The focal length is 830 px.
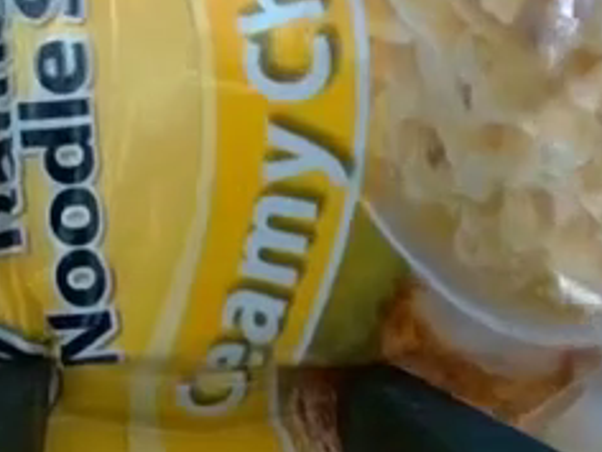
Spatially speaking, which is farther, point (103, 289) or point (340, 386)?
point (340, 386)

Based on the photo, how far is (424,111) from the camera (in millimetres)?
93

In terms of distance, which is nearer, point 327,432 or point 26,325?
point 26,325

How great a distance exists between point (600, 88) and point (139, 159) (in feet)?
0.166

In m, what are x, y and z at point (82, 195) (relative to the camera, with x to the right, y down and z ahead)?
(-0.023, -0.003, 0.084)

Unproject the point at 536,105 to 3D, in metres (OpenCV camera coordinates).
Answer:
(0.024, -0.013, 0.096)

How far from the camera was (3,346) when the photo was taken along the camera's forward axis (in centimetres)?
8.7

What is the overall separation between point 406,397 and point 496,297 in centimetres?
1.5

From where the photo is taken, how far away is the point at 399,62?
0.298 feet

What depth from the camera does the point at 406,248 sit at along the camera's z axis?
0.316 ft

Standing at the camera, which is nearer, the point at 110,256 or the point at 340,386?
the point at 110,256

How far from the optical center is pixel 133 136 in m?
0.084

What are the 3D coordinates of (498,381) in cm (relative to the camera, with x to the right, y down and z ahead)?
(2.3, 1.9, 10.5)

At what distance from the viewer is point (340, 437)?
108mm

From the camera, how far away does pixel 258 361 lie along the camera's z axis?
0.097 m

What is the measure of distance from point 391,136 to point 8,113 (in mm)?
40

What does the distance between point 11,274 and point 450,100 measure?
5.0cm

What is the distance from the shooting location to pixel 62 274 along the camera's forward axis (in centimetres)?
8.6

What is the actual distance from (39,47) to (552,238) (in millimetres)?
59

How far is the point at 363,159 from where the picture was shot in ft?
0.302
